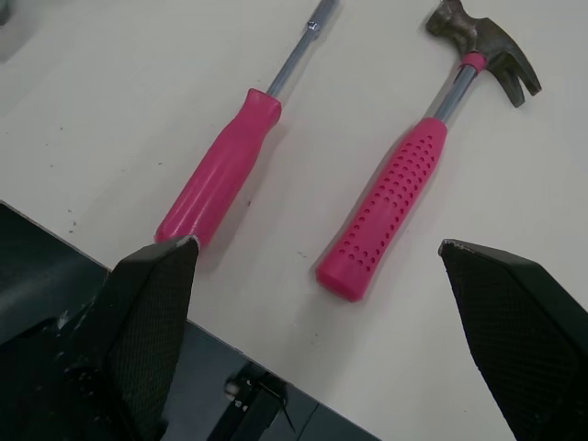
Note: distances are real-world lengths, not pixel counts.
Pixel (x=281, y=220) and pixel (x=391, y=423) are 100 mm apart.
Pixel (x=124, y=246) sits 159 mm from the camera.
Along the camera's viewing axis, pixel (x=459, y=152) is 189 mm out.
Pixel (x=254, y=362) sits 158 mm from the camera.
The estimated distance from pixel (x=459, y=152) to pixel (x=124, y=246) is 173 mm.
